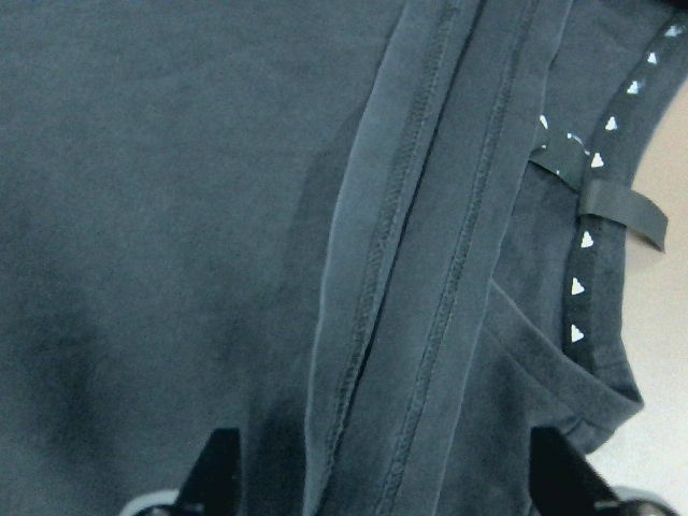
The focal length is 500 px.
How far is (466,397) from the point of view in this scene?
0.180 m

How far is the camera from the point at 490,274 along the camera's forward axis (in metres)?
0.185

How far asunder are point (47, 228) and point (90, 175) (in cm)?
2.3

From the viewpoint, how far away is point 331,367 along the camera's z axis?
16.9 centimetres

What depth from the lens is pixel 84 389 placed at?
0.160m

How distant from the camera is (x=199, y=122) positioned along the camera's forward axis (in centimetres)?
18.8

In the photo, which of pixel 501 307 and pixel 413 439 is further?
pixel 501 307

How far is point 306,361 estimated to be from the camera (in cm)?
17.2

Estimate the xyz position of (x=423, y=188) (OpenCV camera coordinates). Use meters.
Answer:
(0.029, -0.025, 0.184)

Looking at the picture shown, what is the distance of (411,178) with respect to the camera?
184 millimetres

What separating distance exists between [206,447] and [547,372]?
124mm

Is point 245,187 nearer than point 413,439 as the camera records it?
No

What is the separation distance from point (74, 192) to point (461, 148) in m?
0.140

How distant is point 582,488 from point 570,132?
6.36 inches

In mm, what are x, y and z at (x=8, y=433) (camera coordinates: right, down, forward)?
(-104, 55, 153)

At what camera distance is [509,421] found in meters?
0.179

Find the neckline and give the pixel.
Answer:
(587, 247)

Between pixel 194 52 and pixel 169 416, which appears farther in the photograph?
pixel 194 52
